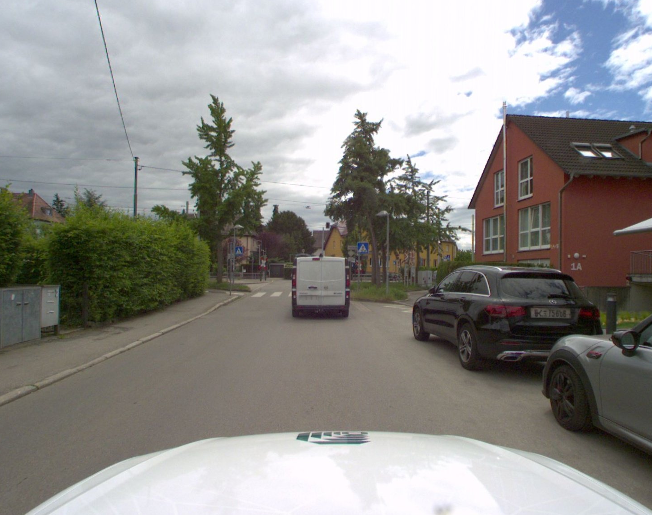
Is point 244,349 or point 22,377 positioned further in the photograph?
point 244,349

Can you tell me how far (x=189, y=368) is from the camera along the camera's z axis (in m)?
6.77

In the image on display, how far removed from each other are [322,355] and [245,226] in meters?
25.6

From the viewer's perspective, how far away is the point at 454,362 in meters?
7.07

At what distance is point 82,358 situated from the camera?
7677mm

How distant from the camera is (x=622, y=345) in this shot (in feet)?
11.3

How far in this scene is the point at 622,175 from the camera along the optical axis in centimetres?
1955

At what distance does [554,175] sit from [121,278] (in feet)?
62.1

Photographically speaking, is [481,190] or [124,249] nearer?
[124,249]

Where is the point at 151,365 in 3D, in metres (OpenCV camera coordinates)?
(-2.89, 1.77, 7.21)

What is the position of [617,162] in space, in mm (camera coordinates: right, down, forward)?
(13366, -4285, 20072)

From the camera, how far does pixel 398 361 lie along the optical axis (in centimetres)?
712

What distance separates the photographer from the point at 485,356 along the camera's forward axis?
6.43 metres

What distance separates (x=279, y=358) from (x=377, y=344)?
2323 millimetres

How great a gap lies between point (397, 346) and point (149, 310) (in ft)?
32.9

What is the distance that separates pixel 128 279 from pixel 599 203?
19.7 meters

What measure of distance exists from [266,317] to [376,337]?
4.89m

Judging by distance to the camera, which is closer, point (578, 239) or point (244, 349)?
point (244, 349)

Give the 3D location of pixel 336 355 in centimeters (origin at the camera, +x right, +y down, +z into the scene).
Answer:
(18, 172, 765)

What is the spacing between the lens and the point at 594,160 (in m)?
20.2

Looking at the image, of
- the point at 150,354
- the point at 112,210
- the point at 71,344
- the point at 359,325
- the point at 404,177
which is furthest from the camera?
the point at 404,177

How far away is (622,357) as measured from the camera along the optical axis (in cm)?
355

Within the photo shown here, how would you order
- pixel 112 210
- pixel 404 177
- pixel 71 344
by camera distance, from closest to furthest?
1. pixel 71 344
2. pixel 112 210
3. pixel 404 177
